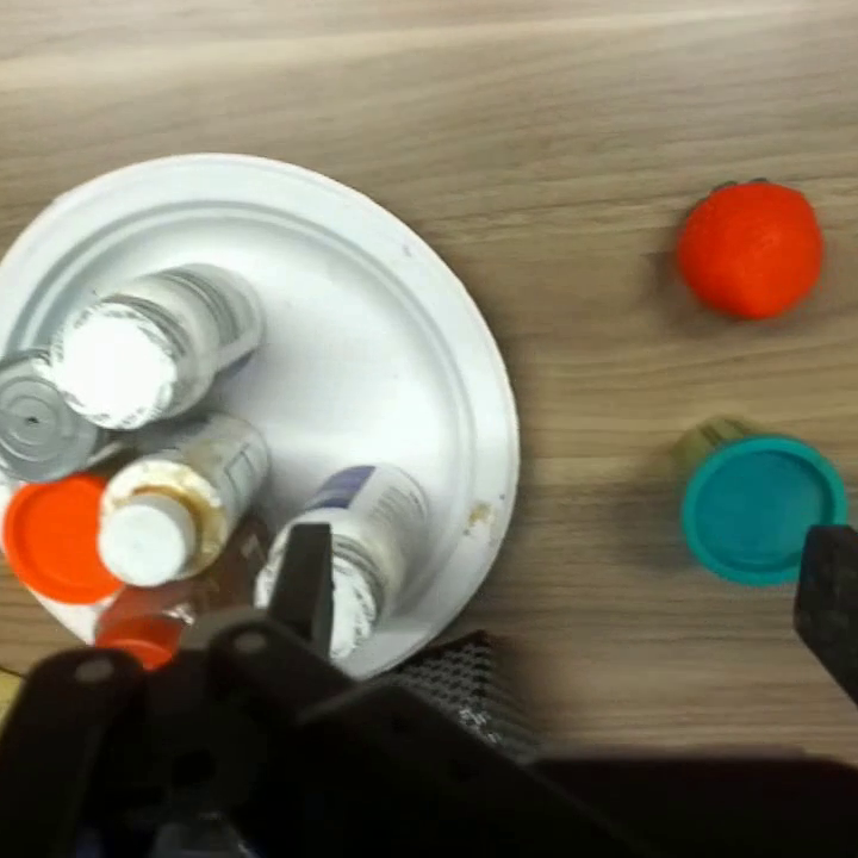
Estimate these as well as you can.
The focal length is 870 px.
Would taping a card over the left half of the image leave the teal lid mostly uncovered? yes
Placing cropped thumbnails of the white-capped bottle at (165,335) and the teal lid side by side in their original left-to-right order, which would be at the right end, the white-capped bottle at (165,335) or the teal lid? the teal lid
